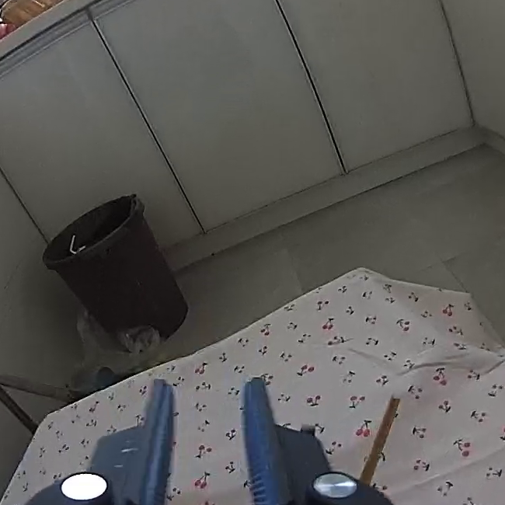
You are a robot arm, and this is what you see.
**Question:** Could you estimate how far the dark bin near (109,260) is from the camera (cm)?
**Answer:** 97.2cm

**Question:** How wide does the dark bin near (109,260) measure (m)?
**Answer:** 0.211m

